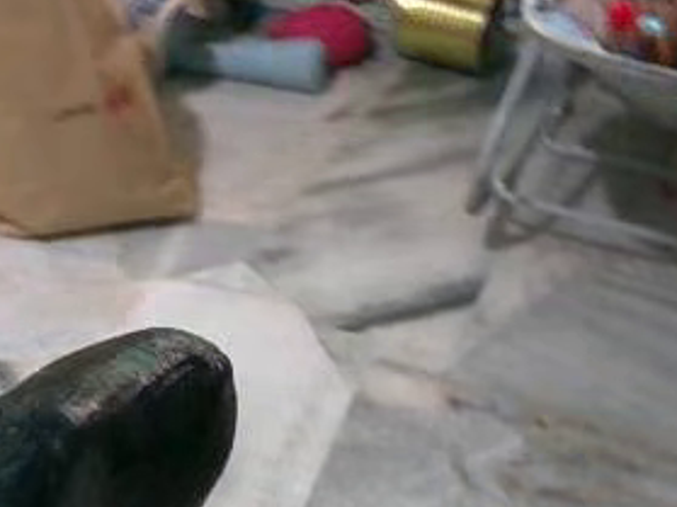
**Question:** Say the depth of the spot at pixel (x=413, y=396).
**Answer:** 1.128 metres from the camera.

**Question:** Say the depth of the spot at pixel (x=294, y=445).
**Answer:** 1.073 metres from the camera.

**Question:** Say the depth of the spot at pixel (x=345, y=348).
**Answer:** 1.190 metres from the camera.

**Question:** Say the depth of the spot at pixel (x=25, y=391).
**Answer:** 0.078 metres from the camera.

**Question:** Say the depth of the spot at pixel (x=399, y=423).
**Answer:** 1.098 metres from the camera.

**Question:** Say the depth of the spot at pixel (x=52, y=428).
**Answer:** 0.074 metres from the camera.

